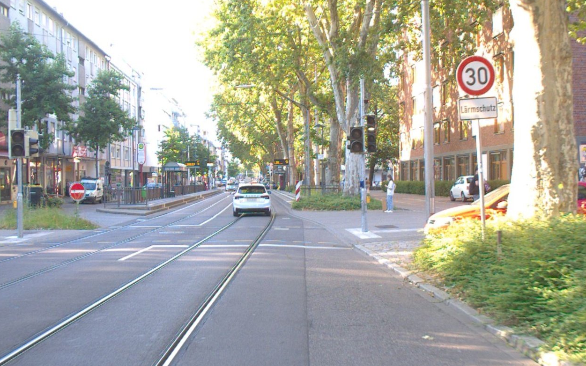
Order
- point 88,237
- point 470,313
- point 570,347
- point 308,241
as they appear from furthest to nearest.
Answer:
point 88,237 > point 308,241 > point 470,313 > point 570,347

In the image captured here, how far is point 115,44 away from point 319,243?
7.95 meters

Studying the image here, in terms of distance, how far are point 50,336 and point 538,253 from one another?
18.1 ft

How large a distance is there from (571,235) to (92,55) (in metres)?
75.6

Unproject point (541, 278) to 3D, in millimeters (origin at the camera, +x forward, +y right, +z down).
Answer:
(8345, 2712, 997)

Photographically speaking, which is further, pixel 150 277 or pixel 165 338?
pixel 150 277

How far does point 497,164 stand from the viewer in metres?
51.2

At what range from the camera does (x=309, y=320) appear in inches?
334

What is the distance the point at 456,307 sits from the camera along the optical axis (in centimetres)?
974

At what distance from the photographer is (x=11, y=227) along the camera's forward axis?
85.2 feet

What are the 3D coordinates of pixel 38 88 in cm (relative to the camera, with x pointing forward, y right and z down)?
(4326, -1473, -519)

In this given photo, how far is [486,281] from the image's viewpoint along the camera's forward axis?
9676mm

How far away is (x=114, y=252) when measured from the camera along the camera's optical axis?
17.1 m

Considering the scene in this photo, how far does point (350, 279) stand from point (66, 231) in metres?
15.5

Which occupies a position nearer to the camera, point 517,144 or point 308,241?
point 517,144

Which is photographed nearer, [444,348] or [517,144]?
[444,348]

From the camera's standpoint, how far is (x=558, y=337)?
7170 millimetres

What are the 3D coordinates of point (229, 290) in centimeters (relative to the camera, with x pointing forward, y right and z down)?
(1063, -89, 144)

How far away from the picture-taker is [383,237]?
20969 millimetres

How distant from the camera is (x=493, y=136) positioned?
51.3 m

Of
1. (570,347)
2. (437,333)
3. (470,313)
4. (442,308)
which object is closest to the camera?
(570,347)

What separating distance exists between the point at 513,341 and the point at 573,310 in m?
0.65

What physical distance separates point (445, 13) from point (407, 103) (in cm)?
4422
